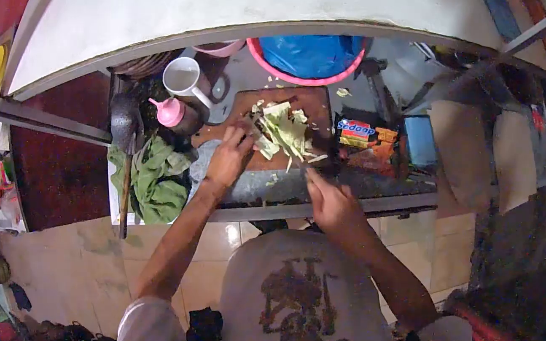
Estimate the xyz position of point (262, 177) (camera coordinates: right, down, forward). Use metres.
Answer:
(-0.023, 0.016, 0.554)

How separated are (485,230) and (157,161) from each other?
2.00m

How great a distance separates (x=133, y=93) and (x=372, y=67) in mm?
577

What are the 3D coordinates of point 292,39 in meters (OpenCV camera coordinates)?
(0.038, -0.243, 0.441)

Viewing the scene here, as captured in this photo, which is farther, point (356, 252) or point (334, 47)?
point (334, 47)

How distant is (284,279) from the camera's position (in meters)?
0.39

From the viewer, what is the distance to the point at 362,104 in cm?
56.0

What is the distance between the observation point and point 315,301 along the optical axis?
33.1 cm

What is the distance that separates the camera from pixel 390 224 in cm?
130.9

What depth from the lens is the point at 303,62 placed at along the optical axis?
46.3 centimetres

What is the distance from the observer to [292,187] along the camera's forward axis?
1.833 feet

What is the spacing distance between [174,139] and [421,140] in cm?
56.0

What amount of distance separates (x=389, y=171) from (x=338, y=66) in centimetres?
23.9

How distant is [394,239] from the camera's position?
1.31 meters

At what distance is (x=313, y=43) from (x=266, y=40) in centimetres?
9.1

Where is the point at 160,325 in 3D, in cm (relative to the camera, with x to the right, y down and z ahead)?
(-14.3, 20.1, 27.0)

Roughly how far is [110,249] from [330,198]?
1.62m

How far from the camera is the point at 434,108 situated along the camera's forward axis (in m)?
0.55

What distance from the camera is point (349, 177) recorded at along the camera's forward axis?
20.81 inches
